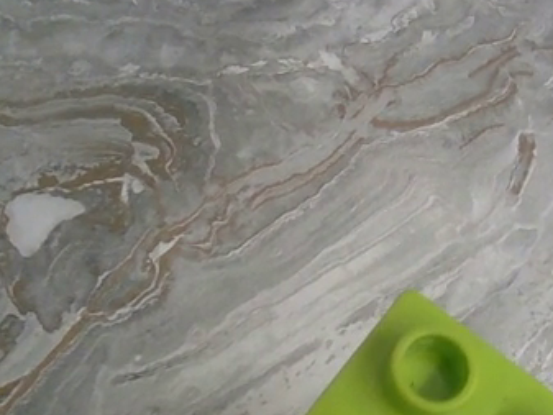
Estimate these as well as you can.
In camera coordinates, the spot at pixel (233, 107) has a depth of twenty-one centimetres.
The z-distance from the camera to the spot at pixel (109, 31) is twenty-two centimetres.
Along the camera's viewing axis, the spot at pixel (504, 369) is seven centimetres out.
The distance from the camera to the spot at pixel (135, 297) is eighteen centimetres.
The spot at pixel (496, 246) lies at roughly nineteen centimetres from the camera.
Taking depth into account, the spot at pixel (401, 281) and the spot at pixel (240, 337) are five centimetres apart.
